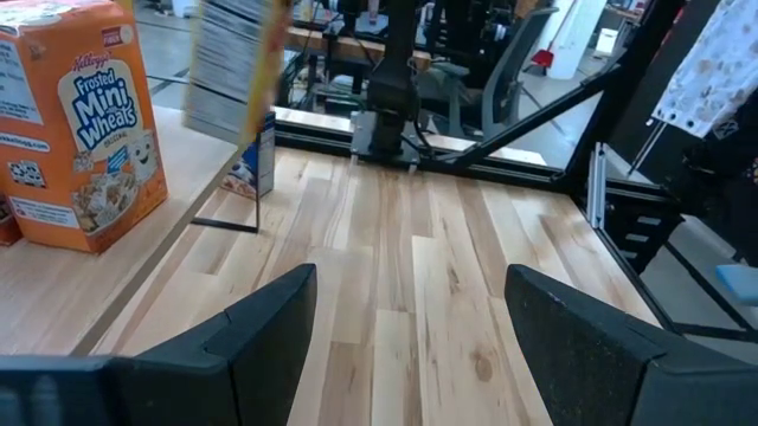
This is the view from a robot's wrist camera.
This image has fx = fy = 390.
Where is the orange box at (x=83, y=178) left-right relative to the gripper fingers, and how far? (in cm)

left by 16.7

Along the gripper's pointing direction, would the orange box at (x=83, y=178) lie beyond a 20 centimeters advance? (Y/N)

N

